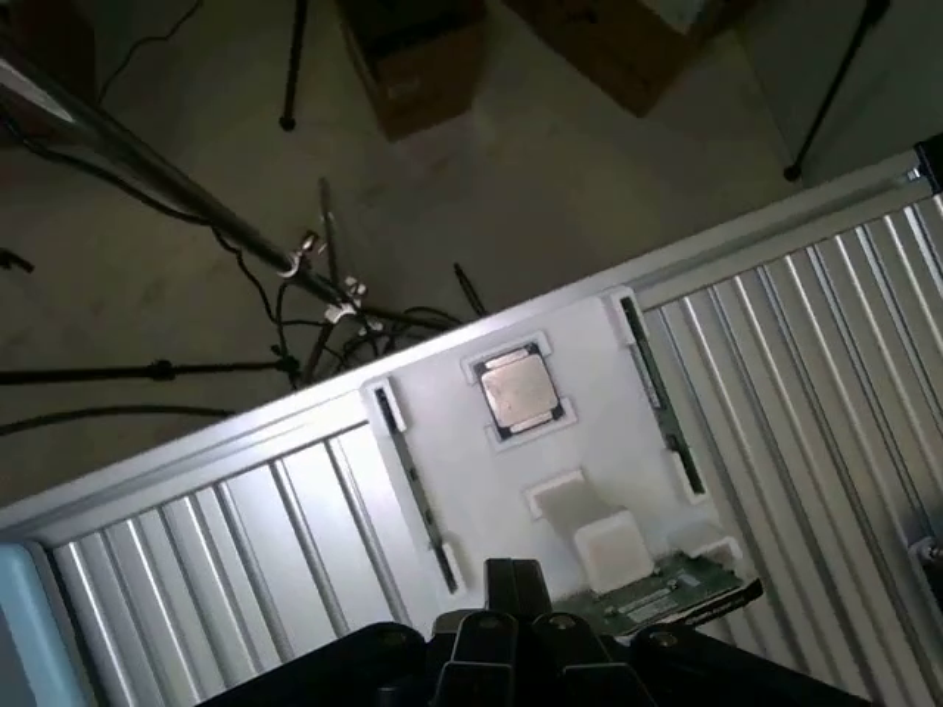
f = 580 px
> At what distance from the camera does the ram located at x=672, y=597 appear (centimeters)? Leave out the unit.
32.2
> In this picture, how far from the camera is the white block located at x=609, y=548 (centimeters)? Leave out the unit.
24.0
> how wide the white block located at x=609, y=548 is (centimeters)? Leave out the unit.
2.6
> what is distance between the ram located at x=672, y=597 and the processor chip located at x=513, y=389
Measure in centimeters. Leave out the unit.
15.1
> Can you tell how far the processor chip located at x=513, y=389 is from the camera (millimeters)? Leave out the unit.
372
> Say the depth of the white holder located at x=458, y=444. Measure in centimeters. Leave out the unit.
38.2
